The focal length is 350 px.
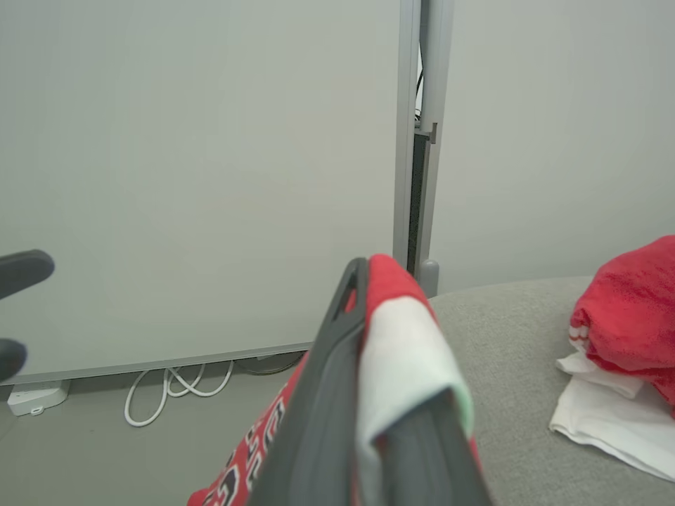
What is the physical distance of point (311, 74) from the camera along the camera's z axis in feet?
1.629

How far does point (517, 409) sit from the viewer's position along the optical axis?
0.236 metres

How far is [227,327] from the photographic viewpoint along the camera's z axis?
26.83 inches

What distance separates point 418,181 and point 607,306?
41.4 centimetres

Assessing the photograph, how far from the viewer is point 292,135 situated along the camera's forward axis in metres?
0.533

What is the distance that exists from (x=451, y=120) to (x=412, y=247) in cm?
23.9

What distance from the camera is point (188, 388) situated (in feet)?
2.391

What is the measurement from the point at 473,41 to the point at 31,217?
2.365 feet

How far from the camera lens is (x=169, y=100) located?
1.634 ft

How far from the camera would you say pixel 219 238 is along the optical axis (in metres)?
0.598

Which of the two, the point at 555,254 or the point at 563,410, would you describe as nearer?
the point at 563,410

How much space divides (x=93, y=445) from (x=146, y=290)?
0.953ft

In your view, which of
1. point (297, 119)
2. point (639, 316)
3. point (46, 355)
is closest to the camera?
point (639, 316)

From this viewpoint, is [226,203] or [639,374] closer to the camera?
[639,374]

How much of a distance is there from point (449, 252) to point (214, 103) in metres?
0.476

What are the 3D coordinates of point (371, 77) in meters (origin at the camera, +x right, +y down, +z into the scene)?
(0.050, -0.260, 0.504)

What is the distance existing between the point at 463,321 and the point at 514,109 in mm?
407

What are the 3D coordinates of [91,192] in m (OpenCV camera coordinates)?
(-0.368, -0.090, 0.546)

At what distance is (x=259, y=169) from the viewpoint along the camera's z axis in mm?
553

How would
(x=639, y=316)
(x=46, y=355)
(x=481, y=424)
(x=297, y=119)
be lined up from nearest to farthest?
(x=639, y=316) → (x=481, y=424) → (x=297, y=119) → (x=46, y=355)

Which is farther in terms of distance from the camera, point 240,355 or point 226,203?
point 240,355

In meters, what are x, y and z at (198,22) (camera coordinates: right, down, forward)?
(-0.181, -0.302, 0.459)

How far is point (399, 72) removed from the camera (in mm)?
505
